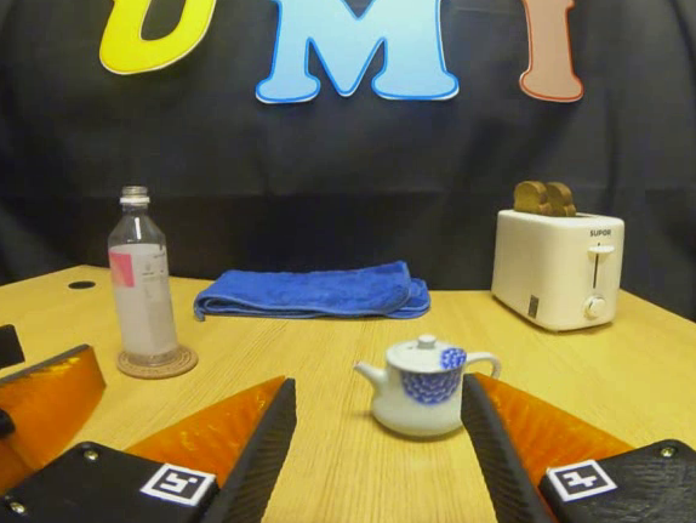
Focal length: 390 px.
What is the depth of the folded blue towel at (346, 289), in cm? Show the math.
Real size ≈ 34.8 cm
Edges: (202, 291), (428, 289)
Apparent size = √((428 - 202)² + (291 - 289)²) = 226 px
Depth = focal length × real size / apparent size = 390 × 34.8 / 226 = 60.1 cm
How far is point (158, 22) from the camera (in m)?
0.60
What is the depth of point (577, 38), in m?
0.65
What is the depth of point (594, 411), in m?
0.26
